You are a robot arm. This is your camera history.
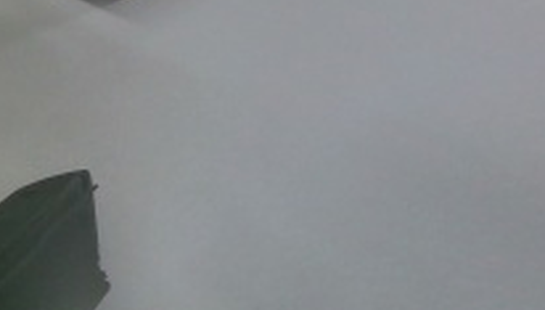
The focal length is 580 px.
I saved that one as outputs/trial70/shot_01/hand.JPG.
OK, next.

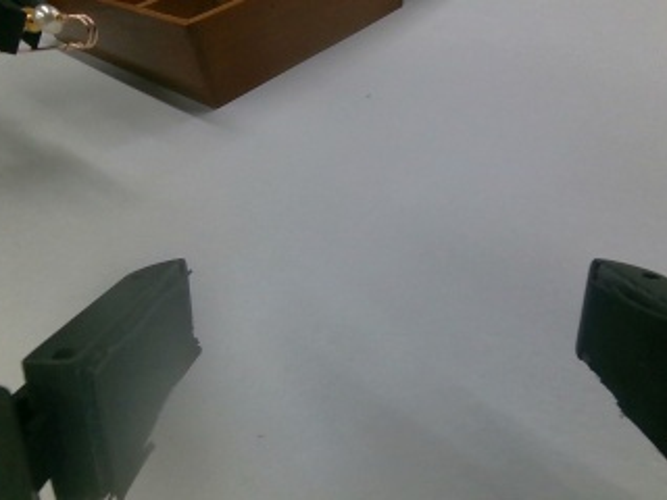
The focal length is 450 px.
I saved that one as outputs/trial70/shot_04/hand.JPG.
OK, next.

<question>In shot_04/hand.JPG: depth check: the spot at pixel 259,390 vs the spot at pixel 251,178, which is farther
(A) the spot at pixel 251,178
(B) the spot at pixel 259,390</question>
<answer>A</answer>
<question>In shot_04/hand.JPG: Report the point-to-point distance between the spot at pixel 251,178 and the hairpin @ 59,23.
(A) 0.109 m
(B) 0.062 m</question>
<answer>A</answer>
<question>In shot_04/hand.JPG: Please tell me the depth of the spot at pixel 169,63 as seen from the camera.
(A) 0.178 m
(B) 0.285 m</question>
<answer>B</answer>
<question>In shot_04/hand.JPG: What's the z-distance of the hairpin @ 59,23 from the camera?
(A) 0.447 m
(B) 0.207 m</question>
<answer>B</answer>
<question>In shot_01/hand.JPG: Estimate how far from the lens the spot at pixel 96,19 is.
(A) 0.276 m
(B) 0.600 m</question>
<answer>A</answer>
